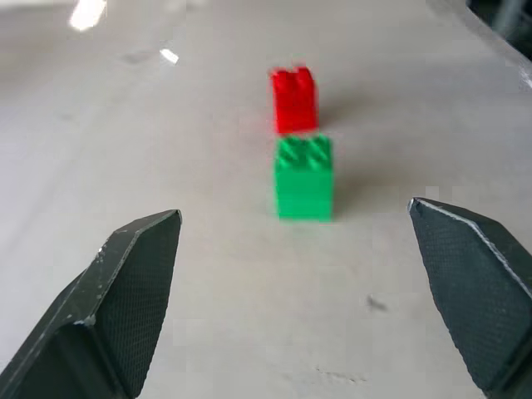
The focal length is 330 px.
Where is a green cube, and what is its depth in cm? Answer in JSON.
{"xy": [303, 160], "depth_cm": 17.4}
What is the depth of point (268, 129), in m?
0.252
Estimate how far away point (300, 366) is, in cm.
13.2
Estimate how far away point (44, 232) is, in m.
0.195
